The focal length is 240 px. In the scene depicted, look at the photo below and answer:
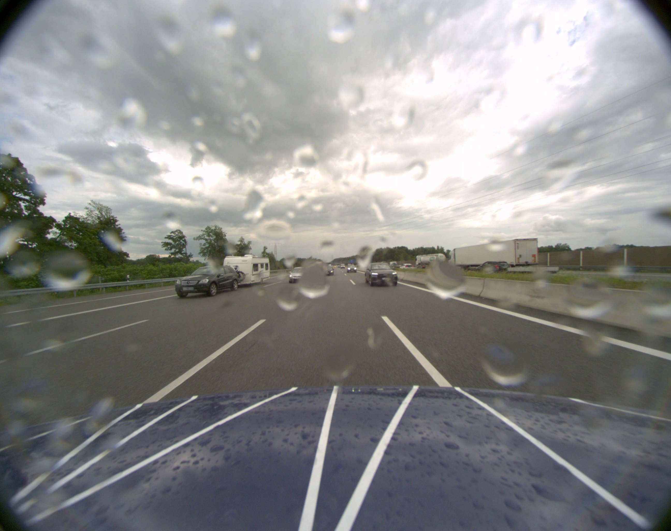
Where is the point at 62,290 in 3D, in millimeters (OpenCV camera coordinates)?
(-17963, 1445, 15398)

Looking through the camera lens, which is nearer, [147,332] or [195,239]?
[147,332]

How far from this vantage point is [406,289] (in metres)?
14.9

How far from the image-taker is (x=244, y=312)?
8.94m

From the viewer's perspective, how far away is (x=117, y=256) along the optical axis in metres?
28.0

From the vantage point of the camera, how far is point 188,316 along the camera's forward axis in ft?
27.9

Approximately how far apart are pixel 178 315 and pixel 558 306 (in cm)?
1234

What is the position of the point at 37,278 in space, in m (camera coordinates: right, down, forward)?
(-19.98, 0.72, 15.75)

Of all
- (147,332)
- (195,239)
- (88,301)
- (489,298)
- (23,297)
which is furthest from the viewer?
(195,239)

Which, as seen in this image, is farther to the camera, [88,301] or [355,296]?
[88,301]

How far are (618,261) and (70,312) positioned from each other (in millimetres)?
51976

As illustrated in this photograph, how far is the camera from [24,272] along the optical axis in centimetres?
1822

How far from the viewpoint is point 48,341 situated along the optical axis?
590 centimetres

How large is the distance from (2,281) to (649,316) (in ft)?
96.9

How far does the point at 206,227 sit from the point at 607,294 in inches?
2825

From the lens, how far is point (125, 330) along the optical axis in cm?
667

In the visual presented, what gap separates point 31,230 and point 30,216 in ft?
3.71

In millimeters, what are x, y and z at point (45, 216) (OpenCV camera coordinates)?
(-23548, -4135, 19028)

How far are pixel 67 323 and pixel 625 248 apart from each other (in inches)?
1991

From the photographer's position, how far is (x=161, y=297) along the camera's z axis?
14.4 m

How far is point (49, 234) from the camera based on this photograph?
20.3 meters

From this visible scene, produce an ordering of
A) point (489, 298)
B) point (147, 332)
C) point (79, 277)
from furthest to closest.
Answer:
point (79, 277)
point (489, 298)
point (147, 332)

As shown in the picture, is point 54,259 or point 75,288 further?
point 54,259
